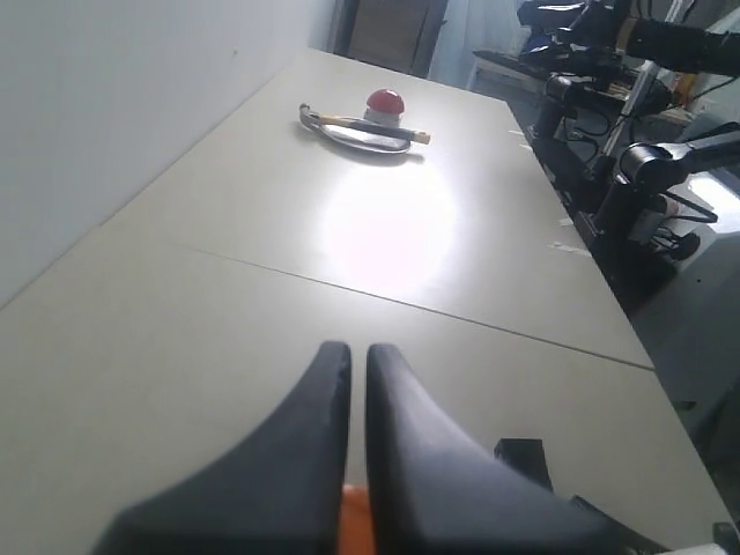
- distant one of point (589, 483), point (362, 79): Point (362, 79).
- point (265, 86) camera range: 53.0 inches.
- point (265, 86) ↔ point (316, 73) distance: 10.5 inches.
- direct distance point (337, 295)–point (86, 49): 14.2 inches.
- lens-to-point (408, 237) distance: 33.6 inches.
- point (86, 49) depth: 21.7 inches.
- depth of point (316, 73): 62.0 inches.
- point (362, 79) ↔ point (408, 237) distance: 36.4 inches.
